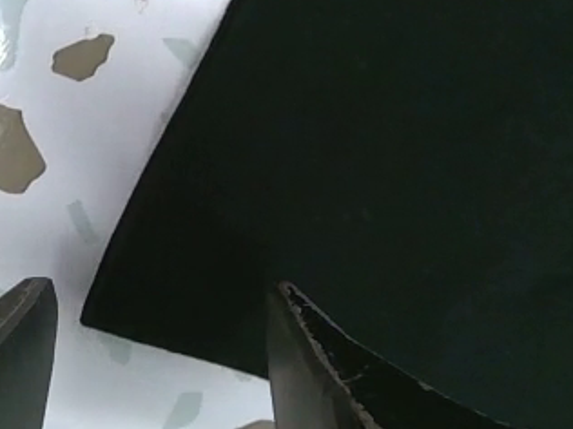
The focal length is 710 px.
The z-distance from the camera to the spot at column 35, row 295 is 13.0 cm.
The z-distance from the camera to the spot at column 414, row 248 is 16.6 cm.
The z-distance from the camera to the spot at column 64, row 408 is 16.7 cm.
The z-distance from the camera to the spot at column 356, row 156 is 15.5 cm.
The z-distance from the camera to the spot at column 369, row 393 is 9.3 cm.
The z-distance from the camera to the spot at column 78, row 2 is 13.3 cm.
